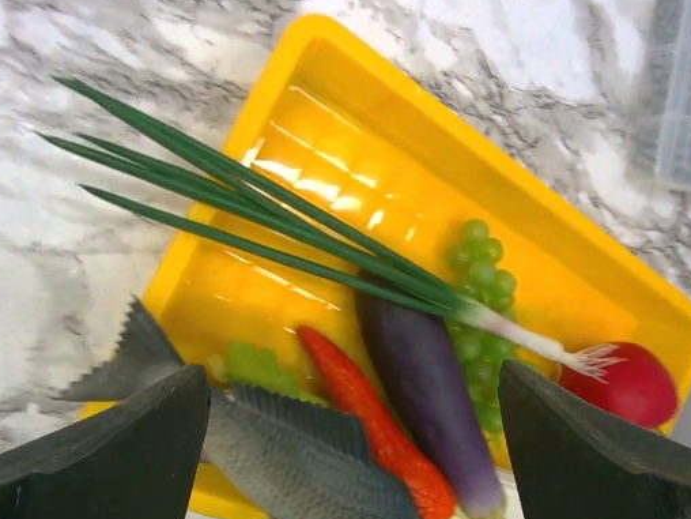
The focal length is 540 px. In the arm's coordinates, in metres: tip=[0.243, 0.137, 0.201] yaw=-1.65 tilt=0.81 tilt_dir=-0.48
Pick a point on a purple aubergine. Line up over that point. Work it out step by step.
Purple aubergine: pixel (407, 341)
Where the gripper would land: (246, 295)
Gap right in the image ≈ 0.084 m
Gap up in the image ≈ -0.027 m
Image right, in the arm's axes = (cos(yaw), sin(yaw)) = (cos(-1.65), sin(-1.65)) = (-0.079, -0.997)
Image up, in the arm's axes = (-sin(yaw), cos(yaw)) = (0.997, -0.079)
Move = gap right × image right + gap up × image up = 0.084 × (-0.079, -0.997) + (-0.027) × (0.997, -0.079) = (-0.034, -0.082) m
New position = tip + move = (0.243, 0.137) + (-0.034, -0.082) = (0.209, 0.055) m
Length of the move = √((-0.034)² + (-0.082)²) = 0.089 m
Lined up to begin with (within 0.02 m)? 0.089 ≥ 0.02, so no
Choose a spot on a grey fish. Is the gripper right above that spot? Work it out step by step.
Grey fish: pixel (295, 455)
Where the gripper would land: (246, 295)
Gap right in the image ≈ 0.006 m
Gap up in the image ≈ -0.066 m
Image right, in the arm's axes = (cos(yaw), sin(yaw)) = (cos(-1.65), sin(-1.65)) = (-0.079, -0.997)
Image up, in the arm's axes = (-sin(yaw), cos(yaw)) = (0.997, -0.079)
Move = gap right × image right + gap up × image up = 0.006 × (-0.079, -0.997) + (-0.066) × (0.997, -0.079) = (-0.066, -0.001) m
New position = tip + move = (0.243, 0.137) + (-0.066, -0.001) = (0.177, 0.136) m
Length of the move = √((-0.066)² + (-0.001)²) = 0.066 m
Lined up (within 0.02 m)? 0.066 ≥ 0.02, so no
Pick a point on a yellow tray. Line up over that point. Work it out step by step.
Yellow tray: pixel (335, 123)
Where the gripper would land: (246, 295)
Gap right in the image ≈ 0.056 m
Gap up in the image ≈ 0.102 m
Image right, in the arm's axes = (cos(yaw), sin(yaw)) = (cos(-1.65), sin(-1.65)) = (-0.079, -0.997)
Image up, in the arm's axes = (-sin(yaw), cos(yaw)) = (0.997, -0.079)
Move = gap right × image right + gap up × image up = 0.056 × (-0.079, -0.997) + 0.102 × (0.997, -0.079) = (0.097, -0.064) m
New position = tip + move = (0.243, 0.137) + (0.097, -0.064) = (0.340, 0.073) m
Length of the move = √(0.097² + (-0.064)²) = 0.116 m
Lined up to begin with (within 0.02 m)? 0.116 ≥ 0.02, so no
